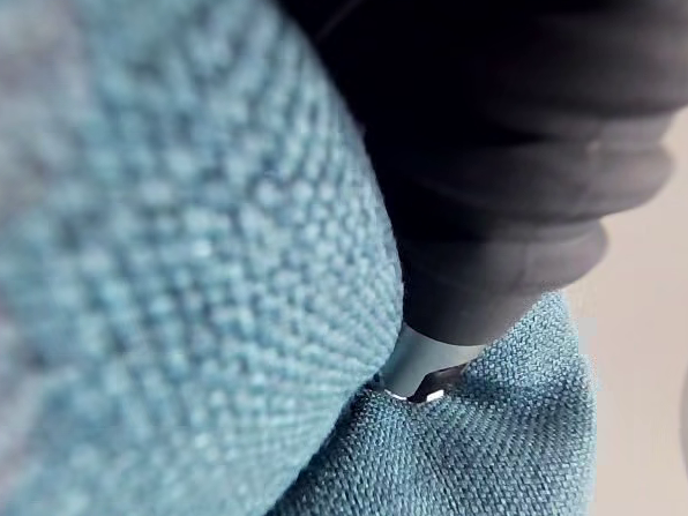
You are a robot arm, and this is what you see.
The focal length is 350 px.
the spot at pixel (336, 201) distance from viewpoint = 0.068 m
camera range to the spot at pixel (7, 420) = 0.035 m
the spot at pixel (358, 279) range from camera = 0.078 m
